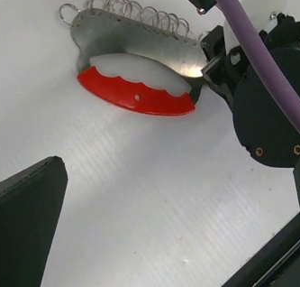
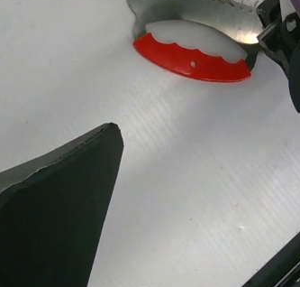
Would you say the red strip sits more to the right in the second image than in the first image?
yes

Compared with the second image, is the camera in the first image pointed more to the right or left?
right

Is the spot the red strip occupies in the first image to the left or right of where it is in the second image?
left

